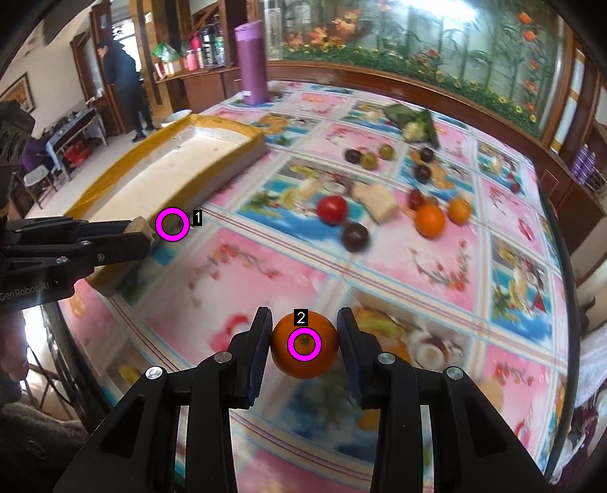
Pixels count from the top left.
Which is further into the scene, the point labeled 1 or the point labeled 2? the point labeled 1
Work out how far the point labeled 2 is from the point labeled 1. approximately 20.4 cm
